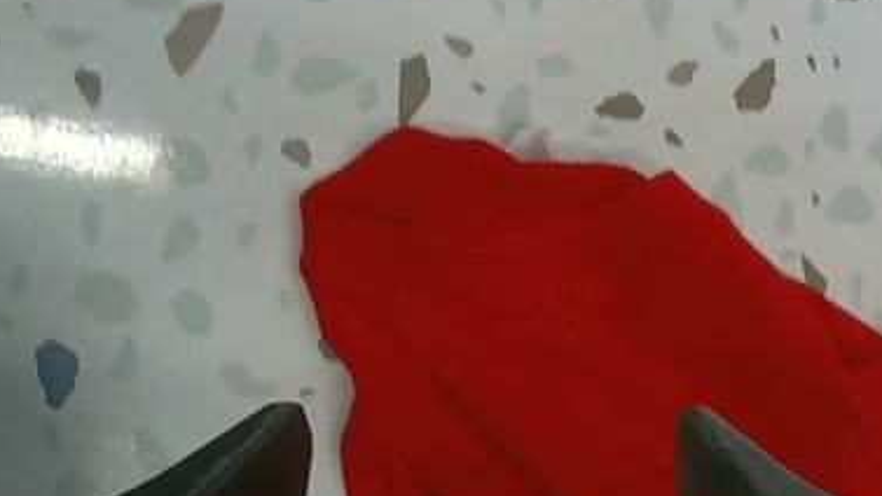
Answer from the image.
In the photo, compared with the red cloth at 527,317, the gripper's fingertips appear lower.
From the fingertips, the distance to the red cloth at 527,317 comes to 0.18 metres.
